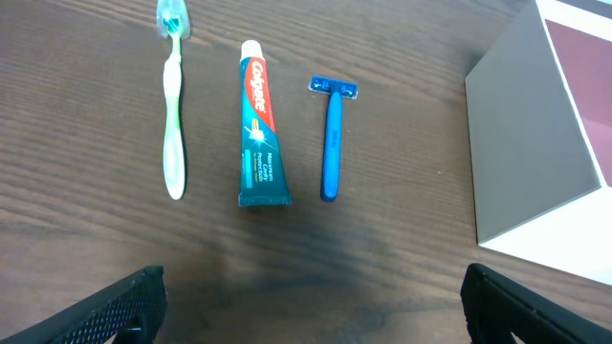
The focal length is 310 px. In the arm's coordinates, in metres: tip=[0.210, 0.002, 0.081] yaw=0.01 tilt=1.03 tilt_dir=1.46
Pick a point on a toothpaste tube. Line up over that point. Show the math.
Toothpaste tube: at (264, 190)
Spot straight below the gripper: (270, 321)
Offset right in the picture: about -0.010 m
Offset up in the picture: about 0.076 m
Picture right, in the arm's axes = (cos(yaw), sin(yaw)) = (cos(0.01), sin(0.01)) = (1.000, 0.010)
Picture up, in the arm's axes = (-sin(yaw), cos(yaw)) = (-0.010, 1.000)
Move = offset right * picture right + offset up * picture up = -0.010 * (1.000, 0.010) + 0.076 * (-0.010, 1.000) = (-0.011, 0.076) m
New position = tip + move = (0.210, 0.002) + (-0.011, 0.076) = (0.199, 0.078) m
Length of the move = sqrt((-0.011)^2 + 0.076^2) = 0.077 m
Lined up before moving (within 0.02 m)? 0.077 >= 0.02, so no
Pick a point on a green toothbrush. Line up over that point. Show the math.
Green toothbrush: at (173, 19)
Spot straight below the gripper: (270, 321)
Offset right in the picture: about -0.101 m
Offset up in the picture: about 0.223 m
Picture right, in the arm's axes = (cos(yaw), sin(yaw)) = (cos(0.01), sin(0.01)) = (1.000, 0.010)
Picture up, in the arm's axes = (-sin(yaw), cos(yaw)) = (-0.010, 1.000)
Move = offset right * picture right + offset up * picture up = -0.101 * (1.000, 0.010) + 0.223 * (-0.010, 1.000) = (-0.103, 0.222) m
New position = tip + move = (0.210, 0.002) + (-0.103, 0.222) = (0.107, 0.224) m
Length of the move = sqrt((-0.103)^2 + 0.222^2) = 0.245 m
Lined up before moving (within 0.02 m)? 0.245 >= 0.02, so no
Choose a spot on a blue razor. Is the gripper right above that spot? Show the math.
Blue razor: at (340, 90)
Spot straight below the gripper: (270, 321)
Offset right in the picture: about 0.046 m
Offset up in the picture: about 0.181 m
Picture right, in the arm's axes = (cos(yaw), sin(yaw)) = (cos(0.01), sin(0.01)) = (1.000, 0.010)
Picture up, in the arm's axes = (-sin(yaw), cos(yaw)) = (-0.010, 1.000)
Move = offset right * picture right + offset up * picture up = 0.046 * (1.000, 0.010) + 0.181 * (-0.010, 1.000) = (0.044, 0.181) m
New position = tip + move = (0.210, 0.002) + (0.044, 0.181) = (0.254, 0.183) m
Length of the move = sqrt(0.044^2 + 0.181^2) = 0.186 m
Lined up (within 0.02 m)? 0.186 >= 0.02, so no
